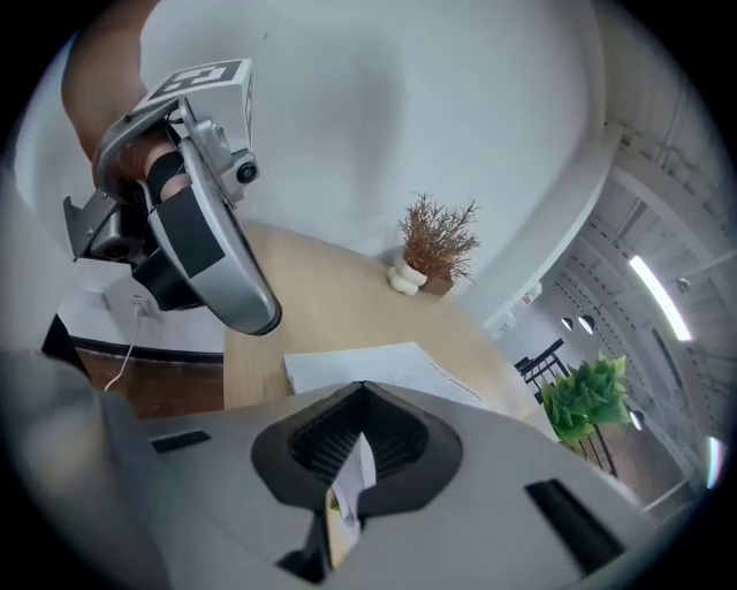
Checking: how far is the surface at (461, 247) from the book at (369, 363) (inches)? Approx. 14.2 inches.
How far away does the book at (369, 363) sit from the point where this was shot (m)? Approx. 0.242 metres.
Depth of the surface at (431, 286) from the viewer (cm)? Approx. 63.3 centimetres.
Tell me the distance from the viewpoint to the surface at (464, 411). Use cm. Approx. 6.2 centimetres.
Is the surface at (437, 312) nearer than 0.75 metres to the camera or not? Yes.
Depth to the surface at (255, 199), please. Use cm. Approx. 34.3 centimetres.
